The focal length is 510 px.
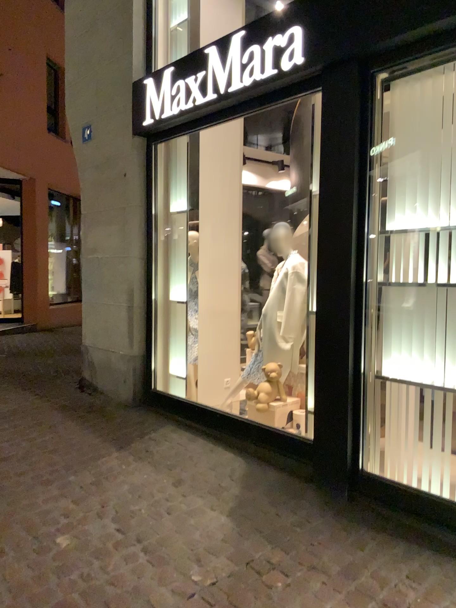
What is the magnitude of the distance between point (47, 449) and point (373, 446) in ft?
7.11

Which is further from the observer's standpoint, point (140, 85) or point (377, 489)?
point (140, 85)

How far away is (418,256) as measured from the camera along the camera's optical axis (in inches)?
133

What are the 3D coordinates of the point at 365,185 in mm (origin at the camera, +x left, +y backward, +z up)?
(-803, -2928, 649)

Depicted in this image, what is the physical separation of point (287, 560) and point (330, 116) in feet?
7.61

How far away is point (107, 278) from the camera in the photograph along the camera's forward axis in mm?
4426

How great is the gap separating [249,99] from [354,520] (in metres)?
2.68

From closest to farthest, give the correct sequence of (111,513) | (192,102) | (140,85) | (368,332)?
(111,513), (368,332), (192,102), (140,85)

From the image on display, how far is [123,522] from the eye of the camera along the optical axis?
8.45 ft

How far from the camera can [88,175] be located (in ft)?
14.6

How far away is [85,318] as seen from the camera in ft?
14.8

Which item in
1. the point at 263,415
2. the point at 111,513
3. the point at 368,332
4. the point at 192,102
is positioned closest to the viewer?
the point at 111,513

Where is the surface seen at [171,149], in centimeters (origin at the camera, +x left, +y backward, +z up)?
(51, -462, 135)

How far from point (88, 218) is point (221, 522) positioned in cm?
289

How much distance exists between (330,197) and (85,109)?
2.68m

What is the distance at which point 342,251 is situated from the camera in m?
2.89

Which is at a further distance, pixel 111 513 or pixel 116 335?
pixel 116 335

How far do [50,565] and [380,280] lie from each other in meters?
2.36

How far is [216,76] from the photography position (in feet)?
11.5

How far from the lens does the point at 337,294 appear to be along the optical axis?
289 centimetres

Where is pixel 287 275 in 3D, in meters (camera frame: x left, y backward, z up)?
(-0.49, -4.10, 0.18)

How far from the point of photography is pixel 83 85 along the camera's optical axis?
4.50 meters

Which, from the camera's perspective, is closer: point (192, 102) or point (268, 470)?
point (268, 470)
